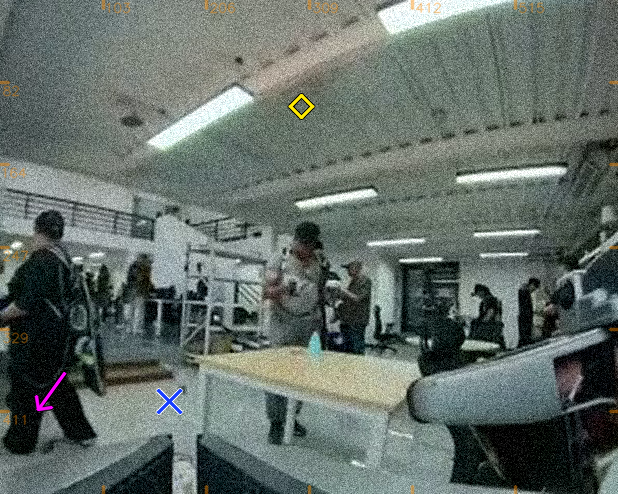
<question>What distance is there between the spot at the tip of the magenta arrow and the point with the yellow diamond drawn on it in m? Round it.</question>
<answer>3.2 m.</answer>
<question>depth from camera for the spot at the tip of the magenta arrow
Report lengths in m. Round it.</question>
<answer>1.2 m.</answer>
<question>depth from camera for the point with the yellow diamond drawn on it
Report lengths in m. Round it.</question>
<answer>2.9 m.</answer>
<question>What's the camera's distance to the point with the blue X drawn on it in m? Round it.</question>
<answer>2.6 m.</answer>
